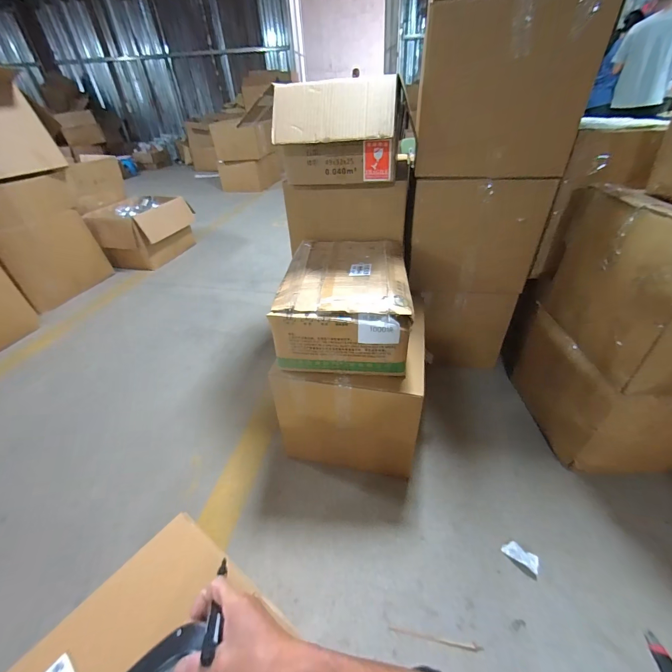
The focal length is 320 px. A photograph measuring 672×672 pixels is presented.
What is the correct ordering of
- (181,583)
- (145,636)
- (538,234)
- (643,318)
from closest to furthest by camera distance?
(145,636) < (181,583) < (643,318) < (538,234)

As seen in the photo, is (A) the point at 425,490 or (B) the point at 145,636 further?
(A) the point at 425,490

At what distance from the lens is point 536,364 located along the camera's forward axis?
114.4 cm

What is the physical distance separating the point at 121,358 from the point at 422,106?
1.743 meters

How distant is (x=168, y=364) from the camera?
5.203ft

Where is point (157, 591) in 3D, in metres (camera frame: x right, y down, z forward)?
(-0.274, 0.392, 0.484)

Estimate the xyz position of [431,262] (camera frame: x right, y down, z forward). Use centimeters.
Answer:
(35.5, -27.4, 117.9)

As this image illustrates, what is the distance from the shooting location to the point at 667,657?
2.227ft

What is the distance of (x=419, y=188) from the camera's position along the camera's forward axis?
41.08 inches

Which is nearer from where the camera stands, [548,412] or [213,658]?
[213,658]

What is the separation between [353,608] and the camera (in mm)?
781

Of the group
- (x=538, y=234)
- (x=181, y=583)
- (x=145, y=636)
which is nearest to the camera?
(x=145, y=636)

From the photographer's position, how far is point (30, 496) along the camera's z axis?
1.108 m

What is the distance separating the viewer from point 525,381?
4.004 ft

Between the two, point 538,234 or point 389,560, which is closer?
point 389,560

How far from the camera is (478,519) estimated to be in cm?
94.3

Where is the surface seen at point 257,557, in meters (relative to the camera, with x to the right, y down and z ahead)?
(-0.215, 0.604, 0.860)

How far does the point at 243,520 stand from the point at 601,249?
1244 mm

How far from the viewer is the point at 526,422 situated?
1167 millimetres

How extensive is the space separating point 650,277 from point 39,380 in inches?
92.42

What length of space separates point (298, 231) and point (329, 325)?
56.5cm

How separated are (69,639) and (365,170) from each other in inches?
45.37

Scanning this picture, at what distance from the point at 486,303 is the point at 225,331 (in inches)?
52.89
